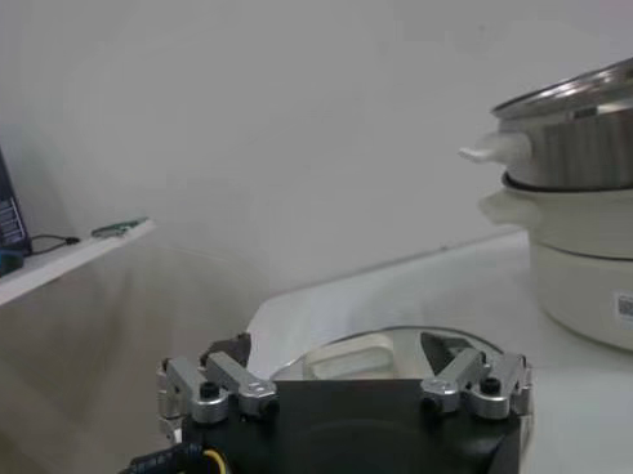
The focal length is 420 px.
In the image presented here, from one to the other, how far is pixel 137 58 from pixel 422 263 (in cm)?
60.1

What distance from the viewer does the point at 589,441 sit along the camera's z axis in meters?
0.29

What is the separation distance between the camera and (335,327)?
0.58 m

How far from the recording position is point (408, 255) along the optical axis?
744 mm

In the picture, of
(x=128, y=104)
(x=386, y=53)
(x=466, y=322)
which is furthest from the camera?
(x=128, y=104)

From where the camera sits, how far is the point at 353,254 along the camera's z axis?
0.76m

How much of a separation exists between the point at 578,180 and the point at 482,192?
1.254 feet

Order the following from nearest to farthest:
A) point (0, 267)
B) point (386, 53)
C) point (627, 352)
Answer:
1. point (627, 352)
2. point (0, 267)
3. point (386, 53)

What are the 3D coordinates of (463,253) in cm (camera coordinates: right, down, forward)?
(23.8, 2.6, 68.6)

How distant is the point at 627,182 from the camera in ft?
0.97

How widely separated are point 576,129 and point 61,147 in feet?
2.73

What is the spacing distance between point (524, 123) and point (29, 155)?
0.86 meters

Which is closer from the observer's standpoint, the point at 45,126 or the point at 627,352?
the point at 627,352

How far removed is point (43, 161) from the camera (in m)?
0.80

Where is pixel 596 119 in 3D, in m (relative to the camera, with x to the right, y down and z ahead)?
(0.197, -0.083, 0.297)

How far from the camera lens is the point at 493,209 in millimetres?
420

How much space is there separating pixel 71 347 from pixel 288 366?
629mm

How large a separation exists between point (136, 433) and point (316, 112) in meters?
0.79

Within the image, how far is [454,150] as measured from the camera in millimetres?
690

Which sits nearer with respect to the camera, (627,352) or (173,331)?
(627,352)

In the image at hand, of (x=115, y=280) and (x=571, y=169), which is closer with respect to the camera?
(x=571, y=169)

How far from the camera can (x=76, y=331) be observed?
0.89 meters

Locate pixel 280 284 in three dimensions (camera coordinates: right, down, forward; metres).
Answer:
(-0.067, 0.088, 0.792)
